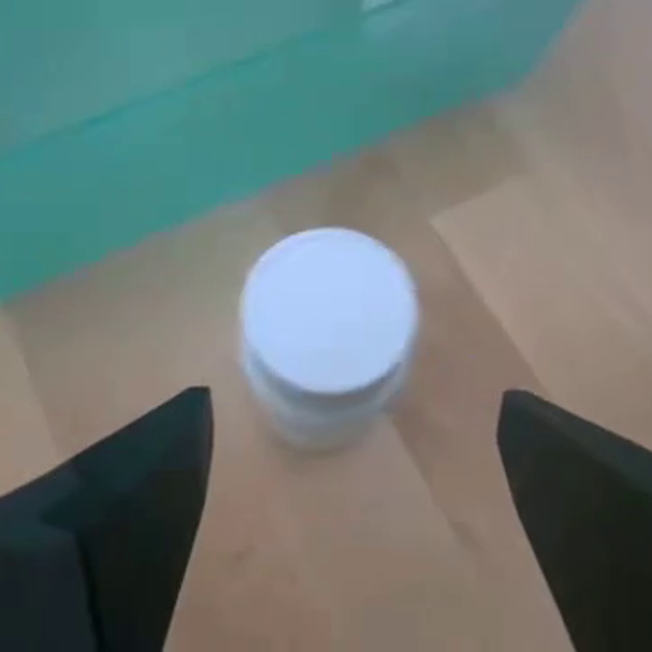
Measured along the approach axis, the fingertips are short of the round cap by 15mm.
To face the round cap head-on, the arm should shift in its camera frame up.
The lateral offset of the round cap from the gripper fingertips is 5mm left.
